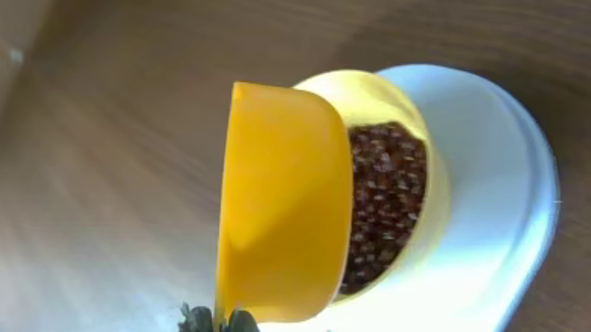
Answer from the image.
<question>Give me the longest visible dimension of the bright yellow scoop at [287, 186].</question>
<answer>Around 5.6 cm long.</answer>
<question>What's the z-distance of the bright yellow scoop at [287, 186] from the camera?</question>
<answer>The bright yellow scoop at [287, 186] sits about 11.0 cm away.</answer>
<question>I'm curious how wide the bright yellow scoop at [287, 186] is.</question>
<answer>3.0 cm wide.</answer>
